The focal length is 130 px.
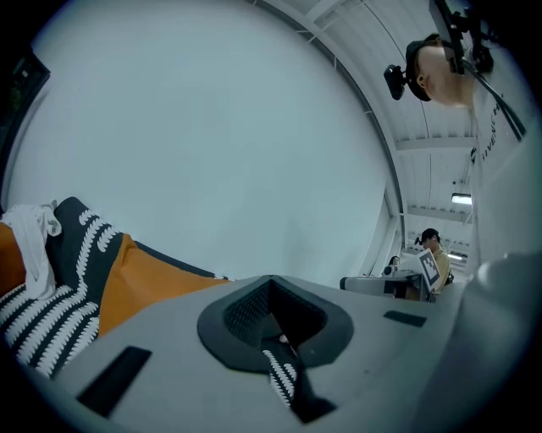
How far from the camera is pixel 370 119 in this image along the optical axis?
1157 millimetres

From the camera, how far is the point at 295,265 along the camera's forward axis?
76.3 cm

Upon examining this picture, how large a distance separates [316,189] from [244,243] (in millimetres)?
547

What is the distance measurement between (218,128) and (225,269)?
0.636 m

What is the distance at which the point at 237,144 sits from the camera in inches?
20.63

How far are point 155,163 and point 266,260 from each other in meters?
0.673

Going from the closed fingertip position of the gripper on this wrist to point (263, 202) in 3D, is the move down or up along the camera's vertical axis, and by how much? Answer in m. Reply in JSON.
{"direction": "up", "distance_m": 0.109}

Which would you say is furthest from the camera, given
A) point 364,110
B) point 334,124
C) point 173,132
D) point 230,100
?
point 364,110

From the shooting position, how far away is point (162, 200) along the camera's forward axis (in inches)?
15.90

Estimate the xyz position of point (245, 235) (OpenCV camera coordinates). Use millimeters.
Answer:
(-119, 102, 587)

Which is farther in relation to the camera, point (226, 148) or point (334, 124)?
point (334, 124)

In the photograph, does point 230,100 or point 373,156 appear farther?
point 373,156

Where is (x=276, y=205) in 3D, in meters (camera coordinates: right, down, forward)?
(0.031, -0.042, 0.654)

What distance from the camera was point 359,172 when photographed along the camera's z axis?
1.042m

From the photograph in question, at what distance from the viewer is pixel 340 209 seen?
0.933 m

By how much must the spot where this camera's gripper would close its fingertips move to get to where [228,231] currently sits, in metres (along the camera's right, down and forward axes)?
(-0.195, 0.024, 0.436)

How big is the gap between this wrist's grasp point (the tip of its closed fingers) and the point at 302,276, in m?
0.825

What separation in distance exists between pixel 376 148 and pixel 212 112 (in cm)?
183.3

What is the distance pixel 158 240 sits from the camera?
404 millimetres

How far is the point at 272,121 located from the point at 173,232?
2.324 ft

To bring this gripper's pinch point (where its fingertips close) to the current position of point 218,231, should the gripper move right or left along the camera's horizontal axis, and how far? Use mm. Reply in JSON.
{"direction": "left", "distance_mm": 234}

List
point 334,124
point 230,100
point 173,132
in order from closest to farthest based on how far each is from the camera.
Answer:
point 173,132 → point 230,100 → point 334,124

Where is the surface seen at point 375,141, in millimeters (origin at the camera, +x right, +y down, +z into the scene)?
(1347, -930, 1229)

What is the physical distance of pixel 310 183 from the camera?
0.752 metres

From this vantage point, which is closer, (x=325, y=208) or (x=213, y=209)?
(x=213, y=209)

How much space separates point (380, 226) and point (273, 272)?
8.380 ft

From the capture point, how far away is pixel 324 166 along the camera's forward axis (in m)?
0.801
